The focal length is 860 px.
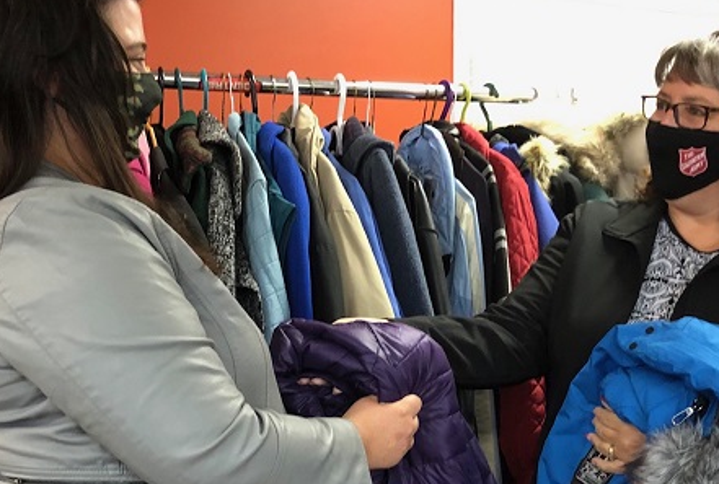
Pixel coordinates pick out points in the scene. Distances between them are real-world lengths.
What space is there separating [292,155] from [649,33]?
1.88 m

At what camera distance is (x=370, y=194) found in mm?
1630

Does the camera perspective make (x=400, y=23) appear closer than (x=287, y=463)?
No

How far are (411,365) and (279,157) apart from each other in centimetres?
51

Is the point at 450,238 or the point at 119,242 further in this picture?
the point at 450,238

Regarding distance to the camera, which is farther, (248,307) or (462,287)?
(462,287)

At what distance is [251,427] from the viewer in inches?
37.9

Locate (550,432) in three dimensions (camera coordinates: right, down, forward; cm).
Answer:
(32, 32, 142)

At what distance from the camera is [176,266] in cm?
103

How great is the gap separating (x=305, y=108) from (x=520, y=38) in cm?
132

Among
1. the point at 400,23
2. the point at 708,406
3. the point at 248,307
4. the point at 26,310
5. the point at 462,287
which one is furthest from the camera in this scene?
the point at 400,23

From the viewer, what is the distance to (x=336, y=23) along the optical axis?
248 cm

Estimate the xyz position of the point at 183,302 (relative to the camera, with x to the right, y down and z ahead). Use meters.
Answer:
(-0.20, 0.07, 0.96)

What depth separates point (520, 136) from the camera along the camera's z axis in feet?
6.92

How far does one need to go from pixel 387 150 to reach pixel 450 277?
0.30m

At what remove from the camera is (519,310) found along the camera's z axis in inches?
63.5

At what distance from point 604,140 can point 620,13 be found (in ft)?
3.43

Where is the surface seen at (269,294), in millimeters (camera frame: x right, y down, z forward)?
(-151, 88, 1456)

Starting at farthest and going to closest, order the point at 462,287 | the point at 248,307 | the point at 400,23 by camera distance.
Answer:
the point at 400,23, the point at 462,287, the point at 248,307

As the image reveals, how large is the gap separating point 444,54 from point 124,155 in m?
1.73

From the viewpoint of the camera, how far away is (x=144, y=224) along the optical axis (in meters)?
0.98

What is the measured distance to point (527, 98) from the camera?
2121mm

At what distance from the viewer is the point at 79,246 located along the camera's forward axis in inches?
35.9
